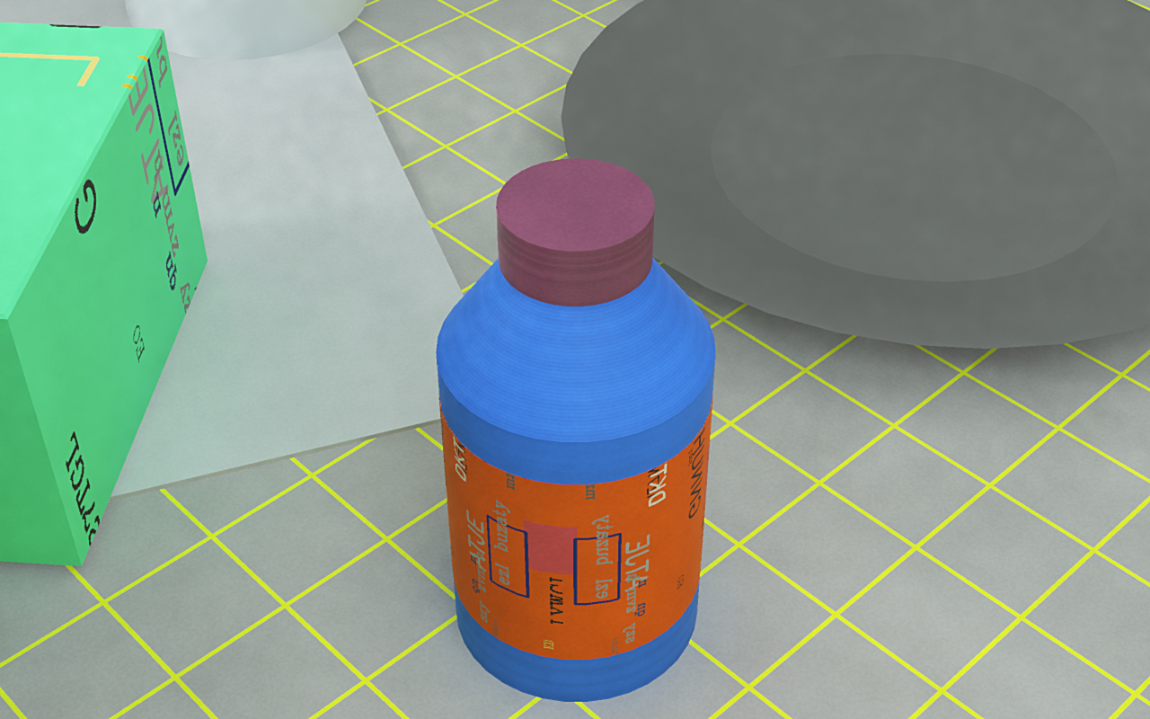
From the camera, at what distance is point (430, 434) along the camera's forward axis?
42.8 centimetres

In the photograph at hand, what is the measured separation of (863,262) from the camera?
476 millimetres

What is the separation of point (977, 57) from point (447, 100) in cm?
18.2

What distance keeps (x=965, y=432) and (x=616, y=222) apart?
163mm

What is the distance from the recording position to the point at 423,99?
55.1 cm

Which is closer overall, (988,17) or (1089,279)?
(1089,279)

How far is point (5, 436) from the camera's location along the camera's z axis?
14.29 inches

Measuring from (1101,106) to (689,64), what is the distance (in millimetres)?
136

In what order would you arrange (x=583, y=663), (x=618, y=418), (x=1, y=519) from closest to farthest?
(x=618, y=418) < (x=583, y=663) < (x=1, y=519)

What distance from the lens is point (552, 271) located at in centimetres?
30.0

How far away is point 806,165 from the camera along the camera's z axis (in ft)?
1.685

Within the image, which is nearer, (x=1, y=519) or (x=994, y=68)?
(x=1, y=519)

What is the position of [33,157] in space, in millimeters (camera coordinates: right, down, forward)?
(-127, -47, 383)

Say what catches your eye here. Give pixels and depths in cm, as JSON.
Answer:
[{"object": "bottle", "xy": [576, 440], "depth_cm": 31.0}]

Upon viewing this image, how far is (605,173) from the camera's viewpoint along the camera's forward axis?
1.035 feet

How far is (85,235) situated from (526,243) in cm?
13.4

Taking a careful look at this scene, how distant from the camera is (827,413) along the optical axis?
43.3cm

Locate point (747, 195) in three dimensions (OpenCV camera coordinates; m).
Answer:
(0.053, -0.051, 0.502)
